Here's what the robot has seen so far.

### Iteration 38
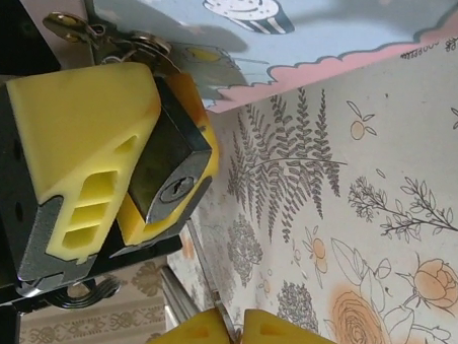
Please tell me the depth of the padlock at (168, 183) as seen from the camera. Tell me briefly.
Maybe 10.7 centimetres.


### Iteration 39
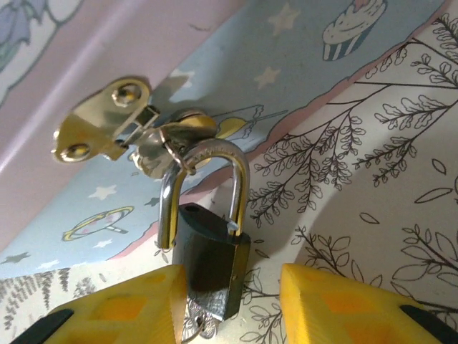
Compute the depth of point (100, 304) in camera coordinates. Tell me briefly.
Roughly 6.7 centimetres.

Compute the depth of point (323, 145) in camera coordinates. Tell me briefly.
Around 9.4 centimetres.

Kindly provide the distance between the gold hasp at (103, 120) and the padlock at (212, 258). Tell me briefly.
Roughly 5.4 centimetres in a straight line.

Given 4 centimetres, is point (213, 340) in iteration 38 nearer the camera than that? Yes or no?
no

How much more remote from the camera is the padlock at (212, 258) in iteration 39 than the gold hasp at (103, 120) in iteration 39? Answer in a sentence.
The padlock at (212, 258) in iteration 39 sits 3.2 centimetres further back.

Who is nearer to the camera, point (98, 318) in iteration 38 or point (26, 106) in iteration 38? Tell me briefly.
Should be point (26, 106) in iteration 38.

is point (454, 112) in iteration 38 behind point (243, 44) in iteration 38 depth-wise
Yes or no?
yes

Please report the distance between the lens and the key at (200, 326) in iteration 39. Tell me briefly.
Somewhere near 10.8 centimetres.

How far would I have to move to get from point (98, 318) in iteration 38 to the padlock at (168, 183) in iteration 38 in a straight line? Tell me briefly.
68.5 centimetres

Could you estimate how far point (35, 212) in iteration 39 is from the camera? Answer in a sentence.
It's about 7.3 centimetres away.

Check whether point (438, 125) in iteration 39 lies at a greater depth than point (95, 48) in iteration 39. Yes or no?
yes

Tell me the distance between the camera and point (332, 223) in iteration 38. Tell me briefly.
Somewhere near 18.6 centimetres.

